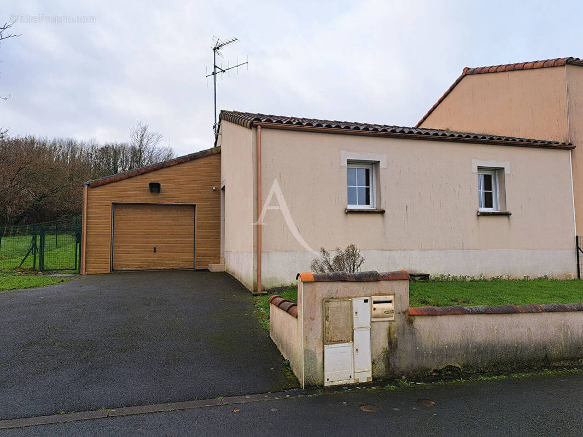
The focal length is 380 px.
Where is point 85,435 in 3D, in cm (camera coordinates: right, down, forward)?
(-159, 167, 290)

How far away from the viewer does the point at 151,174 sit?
12625 millimetres

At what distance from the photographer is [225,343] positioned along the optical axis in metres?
5.19

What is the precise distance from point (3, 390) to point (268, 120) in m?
6.68

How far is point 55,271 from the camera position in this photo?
12.0 m

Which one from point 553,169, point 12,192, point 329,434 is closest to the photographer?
point 329,434

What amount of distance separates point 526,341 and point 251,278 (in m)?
5.34

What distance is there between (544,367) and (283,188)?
576cm

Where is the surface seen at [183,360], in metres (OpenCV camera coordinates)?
(-1.31, 1.73, 4.56)

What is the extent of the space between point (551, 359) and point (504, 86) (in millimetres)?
11261

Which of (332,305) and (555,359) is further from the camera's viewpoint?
(555,359)

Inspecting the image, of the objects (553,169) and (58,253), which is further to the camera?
(58,253)

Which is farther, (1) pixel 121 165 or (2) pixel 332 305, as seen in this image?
(1) pixel 121 165

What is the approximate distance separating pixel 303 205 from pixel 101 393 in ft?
19.0

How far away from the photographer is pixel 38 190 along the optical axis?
2489 cm

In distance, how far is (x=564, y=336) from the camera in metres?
4.64

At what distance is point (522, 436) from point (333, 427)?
1.47 meters

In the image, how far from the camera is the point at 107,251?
12.1m

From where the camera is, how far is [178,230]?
12.9m

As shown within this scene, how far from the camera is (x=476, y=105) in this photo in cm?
1405

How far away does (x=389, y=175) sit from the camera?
9.47m

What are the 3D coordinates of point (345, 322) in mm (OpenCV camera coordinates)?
(556, 1071, 3889)

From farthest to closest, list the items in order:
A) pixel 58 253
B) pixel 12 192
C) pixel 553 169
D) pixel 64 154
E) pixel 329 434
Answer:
pixel 64 154, pixel 12 192, pixel 58 253, pixel 553 169, pixel 329 434
